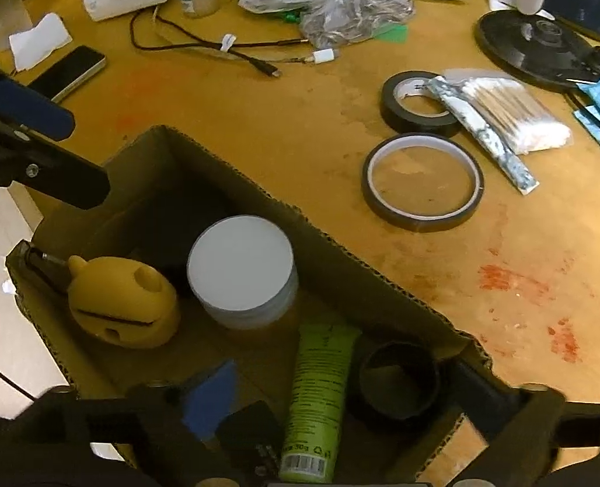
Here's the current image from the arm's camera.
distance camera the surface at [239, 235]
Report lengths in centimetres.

21.4 cm

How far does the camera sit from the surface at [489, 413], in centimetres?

9.6 cm

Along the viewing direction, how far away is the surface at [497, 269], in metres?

0.256 m

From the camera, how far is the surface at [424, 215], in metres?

0.276 m

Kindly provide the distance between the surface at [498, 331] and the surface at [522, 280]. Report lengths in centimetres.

4.0 cm

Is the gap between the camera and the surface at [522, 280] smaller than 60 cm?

yes

